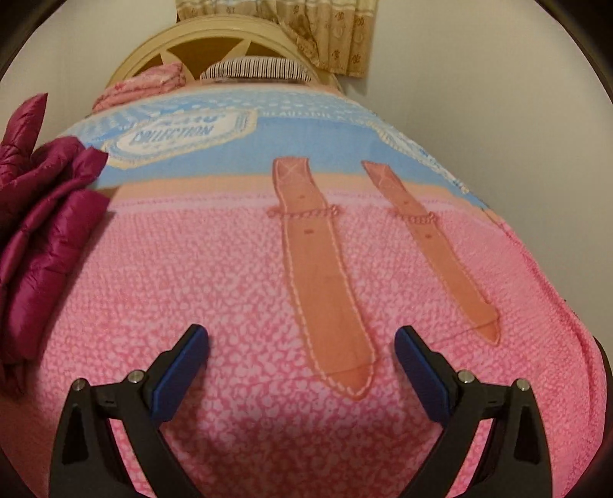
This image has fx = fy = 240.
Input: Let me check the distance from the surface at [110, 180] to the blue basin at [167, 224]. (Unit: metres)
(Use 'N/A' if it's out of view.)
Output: N/A
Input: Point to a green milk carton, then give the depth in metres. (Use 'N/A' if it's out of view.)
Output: N/A
Input: Looking at this photo, is the surface at [283, 290] or the pillow at [256, 69] farther from where the picture was taken? (Use 'N/A' if it's out of view.)
Output: The pillow at [256, 69]
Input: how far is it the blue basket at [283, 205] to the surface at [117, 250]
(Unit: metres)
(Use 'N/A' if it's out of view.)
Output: N/A
